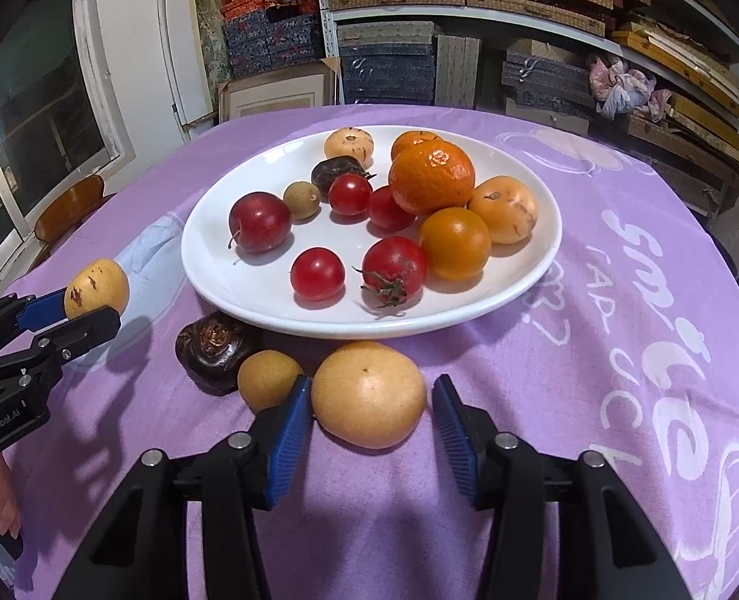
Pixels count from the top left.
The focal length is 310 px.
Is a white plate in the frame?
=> yes
